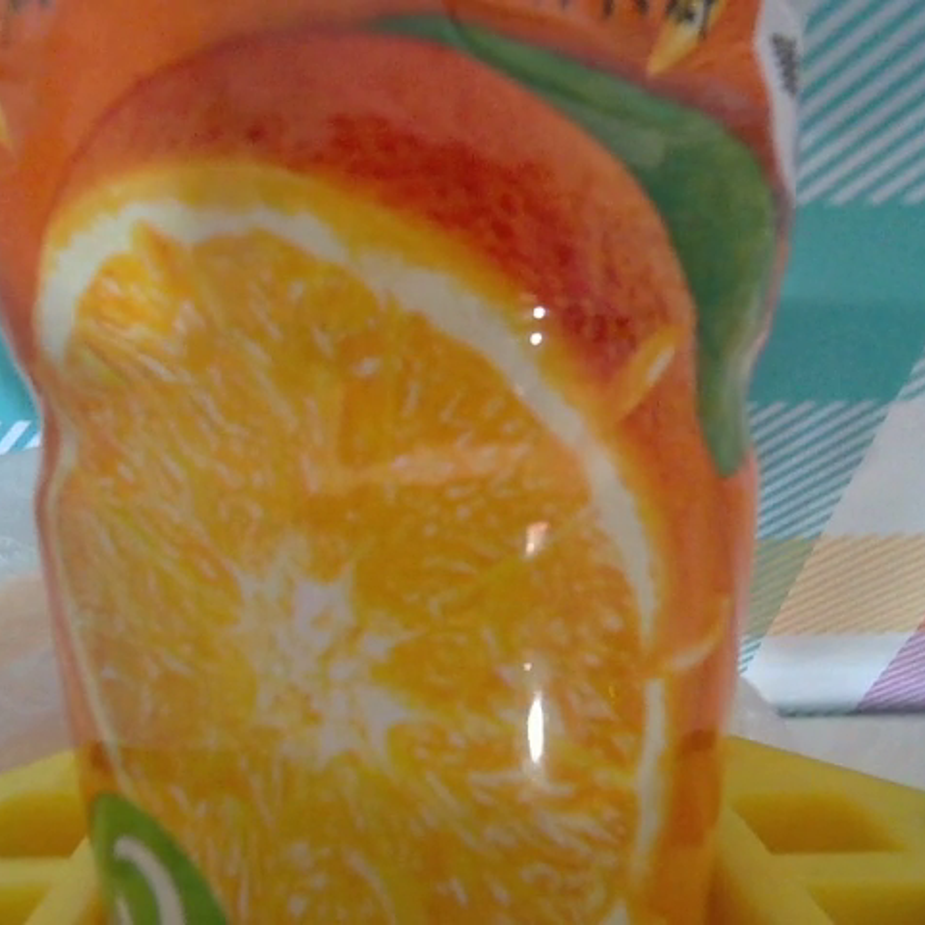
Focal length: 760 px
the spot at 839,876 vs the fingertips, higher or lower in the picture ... lower
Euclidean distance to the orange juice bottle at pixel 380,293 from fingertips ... 6.0 centimetres
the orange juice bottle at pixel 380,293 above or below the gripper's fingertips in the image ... above
